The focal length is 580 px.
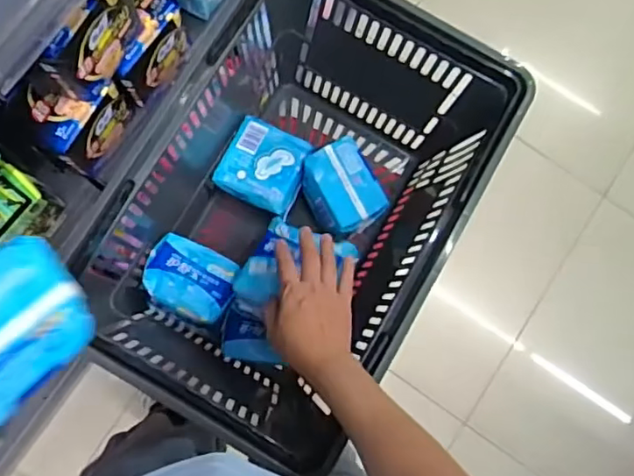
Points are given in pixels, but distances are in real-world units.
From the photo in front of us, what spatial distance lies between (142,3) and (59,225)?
11.27 inches

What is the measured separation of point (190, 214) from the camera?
0.791 metres

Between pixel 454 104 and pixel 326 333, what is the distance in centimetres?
32.3

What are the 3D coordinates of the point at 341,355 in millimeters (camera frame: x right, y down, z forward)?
(21, 104, 524)

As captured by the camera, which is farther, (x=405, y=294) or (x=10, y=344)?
(x=405, y=294)

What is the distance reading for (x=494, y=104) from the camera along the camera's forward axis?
2.059 ft

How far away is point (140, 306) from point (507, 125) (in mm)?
480

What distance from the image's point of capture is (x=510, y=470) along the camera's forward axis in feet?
3.935

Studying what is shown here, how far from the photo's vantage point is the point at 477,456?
1229mm

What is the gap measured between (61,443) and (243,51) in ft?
3.876

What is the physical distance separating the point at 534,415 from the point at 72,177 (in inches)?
40.34

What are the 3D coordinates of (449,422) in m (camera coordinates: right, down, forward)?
(0.271, 0.377, 1.222)

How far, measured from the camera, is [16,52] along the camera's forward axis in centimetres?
44.5

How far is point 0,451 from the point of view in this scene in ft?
3.315

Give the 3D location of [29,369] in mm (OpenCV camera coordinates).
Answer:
(-166, 75, 331)

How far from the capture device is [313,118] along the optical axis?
2.720ft

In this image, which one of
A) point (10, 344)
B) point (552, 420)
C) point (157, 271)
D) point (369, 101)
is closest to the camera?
point (10, 344)

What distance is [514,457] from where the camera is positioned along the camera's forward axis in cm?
122.2

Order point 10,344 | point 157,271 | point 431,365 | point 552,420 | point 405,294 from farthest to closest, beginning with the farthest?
point 431,365
point 552,420
point 157,271
point 405,294
point 10,344

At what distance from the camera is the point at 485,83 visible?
2.046ft

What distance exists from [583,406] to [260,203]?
2.733 ft

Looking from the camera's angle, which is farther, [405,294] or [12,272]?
[405,294]

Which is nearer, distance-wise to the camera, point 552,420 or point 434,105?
point 434,105
